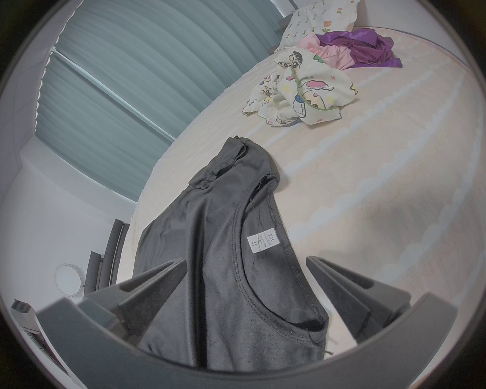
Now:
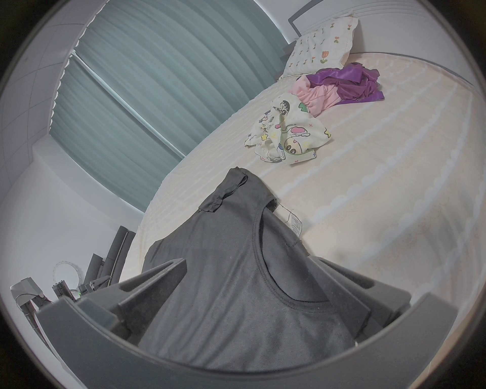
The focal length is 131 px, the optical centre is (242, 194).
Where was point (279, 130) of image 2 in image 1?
[293, 81]
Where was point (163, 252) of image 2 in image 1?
[153, 246]
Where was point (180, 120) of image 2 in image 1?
[169, 101]
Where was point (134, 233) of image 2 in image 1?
[128, 225]
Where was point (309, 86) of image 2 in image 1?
[319, 44]
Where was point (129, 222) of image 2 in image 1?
[124, 215]
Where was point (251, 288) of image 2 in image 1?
[272, 302]
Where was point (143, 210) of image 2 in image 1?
[136, 200]
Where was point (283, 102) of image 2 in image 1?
[294, 54]
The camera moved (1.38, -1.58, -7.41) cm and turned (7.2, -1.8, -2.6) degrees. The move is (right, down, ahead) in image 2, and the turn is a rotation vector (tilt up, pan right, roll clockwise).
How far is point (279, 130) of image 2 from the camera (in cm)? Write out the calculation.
Match in image 1: (293, 81)
Lens distortion: too large to triangulate
Depth by eye ≈ 24.2 cm
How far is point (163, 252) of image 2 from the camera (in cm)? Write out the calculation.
Match in image 1: (153, 246)
Lens distortion: too large to triangulate
Depth by eye ≈ 38.4 cm
